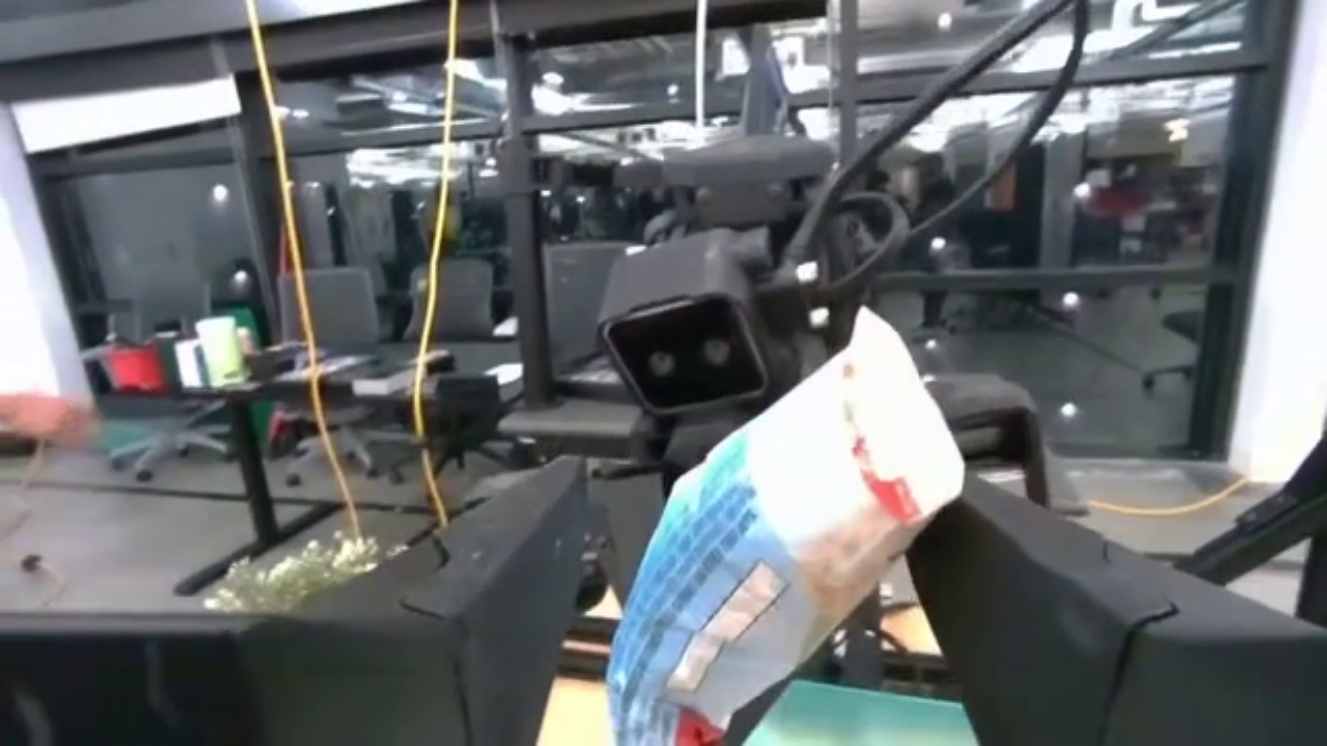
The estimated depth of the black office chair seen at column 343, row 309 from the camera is 3.44 meters.
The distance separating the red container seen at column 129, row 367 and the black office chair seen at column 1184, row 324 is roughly 4.62 meters.
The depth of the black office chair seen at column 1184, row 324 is 3.39 meters.
